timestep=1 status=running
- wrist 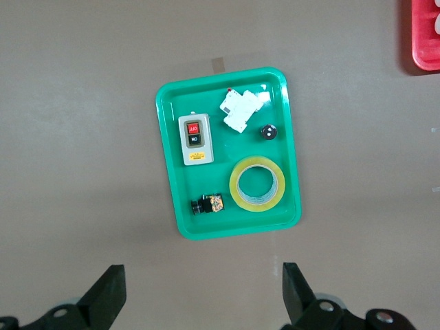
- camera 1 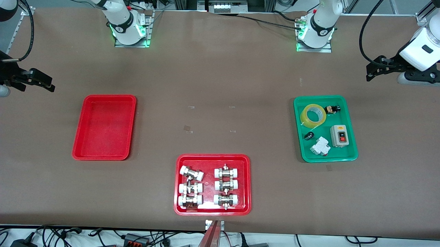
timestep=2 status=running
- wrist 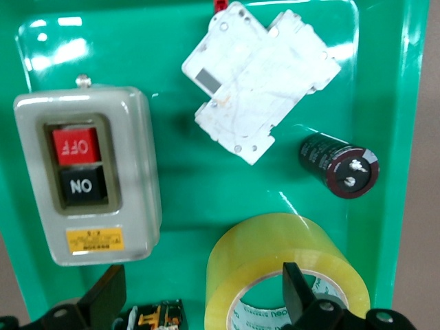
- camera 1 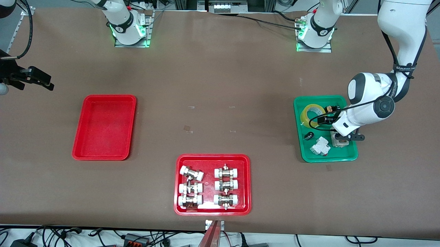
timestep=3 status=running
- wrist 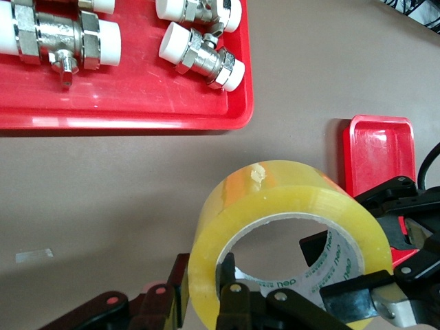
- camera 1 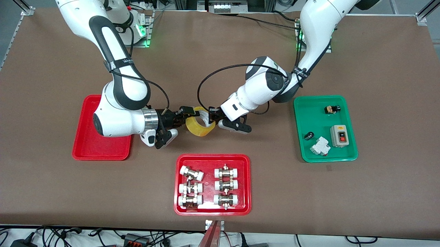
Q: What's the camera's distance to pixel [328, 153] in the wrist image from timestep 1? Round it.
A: 56 cm
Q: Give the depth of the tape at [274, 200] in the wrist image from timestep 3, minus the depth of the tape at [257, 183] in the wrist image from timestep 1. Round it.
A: -45 cm
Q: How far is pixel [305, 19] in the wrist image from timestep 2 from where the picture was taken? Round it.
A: 17 cm
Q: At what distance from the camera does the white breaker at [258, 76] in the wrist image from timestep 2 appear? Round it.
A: 14 cm
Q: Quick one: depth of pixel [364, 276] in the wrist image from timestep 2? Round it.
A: 20 cm
